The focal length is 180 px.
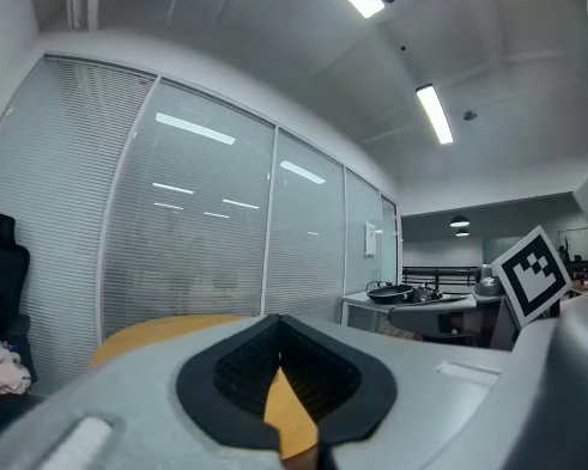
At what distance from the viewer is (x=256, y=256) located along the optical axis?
4.401 ft

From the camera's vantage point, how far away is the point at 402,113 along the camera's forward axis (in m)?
2.503

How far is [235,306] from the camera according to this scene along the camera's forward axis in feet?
3.923

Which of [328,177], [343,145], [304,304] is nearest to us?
[304,304]

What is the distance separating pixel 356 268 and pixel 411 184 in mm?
2633

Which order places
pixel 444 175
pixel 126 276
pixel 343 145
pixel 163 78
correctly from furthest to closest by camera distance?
pixel 444 175, pixel 343 145, pixel 163 78, pixel 126 276

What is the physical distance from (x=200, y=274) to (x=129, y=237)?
0.486 metres

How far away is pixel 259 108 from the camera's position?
143.1 centimetres

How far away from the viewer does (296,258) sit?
1.589 m

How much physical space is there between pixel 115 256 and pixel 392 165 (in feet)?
15.402

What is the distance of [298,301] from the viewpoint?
1.572 m

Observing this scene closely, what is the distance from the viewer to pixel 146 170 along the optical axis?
0.863m

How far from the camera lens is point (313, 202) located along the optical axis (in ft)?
5.865

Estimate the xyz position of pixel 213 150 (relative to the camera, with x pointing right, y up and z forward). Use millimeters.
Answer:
(-577, 620, 1156)

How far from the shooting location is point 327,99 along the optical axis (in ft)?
7.281

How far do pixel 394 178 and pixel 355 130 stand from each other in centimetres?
169.2

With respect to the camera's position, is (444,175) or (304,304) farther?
(444,175)

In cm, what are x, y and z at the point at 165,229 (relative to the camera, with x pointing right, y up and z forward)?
(-77.0, 3.1, 93.7)

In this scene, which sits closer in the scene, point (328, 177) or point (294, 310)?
point (294, 310)

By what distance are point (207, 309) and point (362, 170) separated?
2688 millimetres

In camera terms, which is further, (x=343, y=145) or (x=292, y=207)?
(x=343, y=145)

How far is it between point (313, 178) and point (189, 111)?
1.276 m

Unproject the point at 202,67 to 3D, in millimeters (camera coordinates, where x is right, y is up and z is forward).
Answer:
(-744, 1424, 1063)
